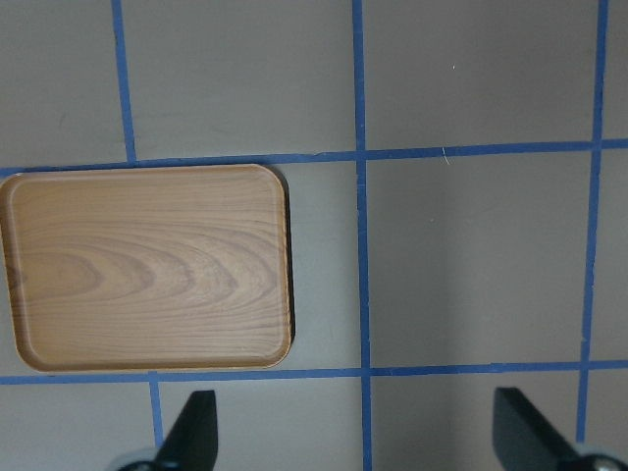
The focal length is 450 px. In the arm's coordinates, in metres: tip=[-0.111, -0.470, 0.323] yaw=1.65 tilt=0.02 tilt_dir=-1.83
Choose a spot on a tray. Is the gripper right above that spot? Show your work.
Tray: at (144, 269)
Spot straight below the gripper: (337, 257)
Error right in the picture ≈ -0.212 m
Error up in the picture ≈ -0.010 m
Picture right, in the arm's axes = (cos(yaw), sin(yaw)) = (cos(1.65), sin(1.65)) = (-0.079, 0.997)
Picture up, in the arm's axes = (-sin(yaw), cos(yaw)) = (-0.997, -0.079)
Move = error right × picture right + error up × picture up = -0.212 × (-0.079, 0.997) + (-0.010) × (-0.997, -0.079) = (0.027, -0.211) m
Target = tip + move = (-0.111, -0.470) + (0.027, -0.211) = (-0.084, -0.681) m
Distance to move = √(0.027² + (-0.211)²) = 0.213 m
Lined up (within 0.02 m)? 0.213 ≥ 0.02, so no
